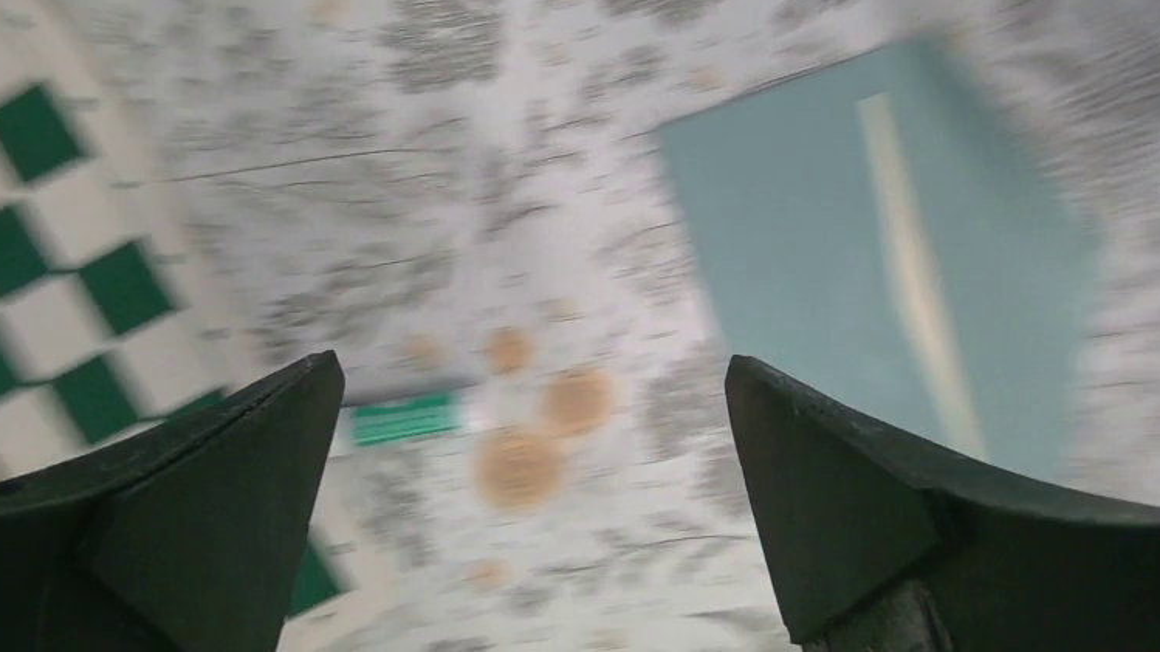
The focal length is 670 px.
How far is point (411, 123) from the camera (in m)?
0.285
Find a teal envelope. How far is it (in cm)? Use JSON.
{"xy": [899, 250], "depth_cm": 29.5}
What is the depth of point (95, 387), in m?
0.293
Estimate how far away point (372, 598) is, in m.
0.308
